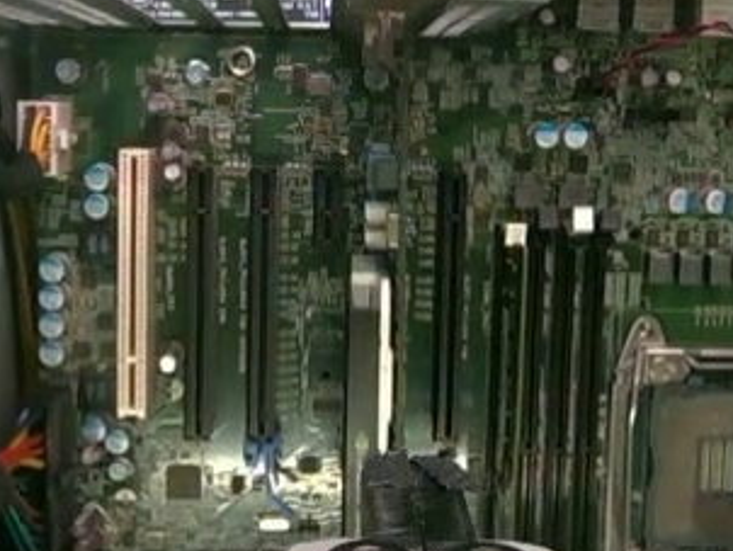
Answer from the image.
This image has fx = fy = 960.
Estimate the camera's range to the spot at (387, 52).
10.4in
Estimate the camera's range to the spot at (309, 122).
12.2in
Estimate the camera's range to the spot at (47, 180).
12.1in
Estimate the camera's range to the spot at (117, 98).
12.1in
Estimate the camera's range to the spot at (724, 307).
12.8in
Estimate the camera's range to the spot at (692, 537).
13.2in
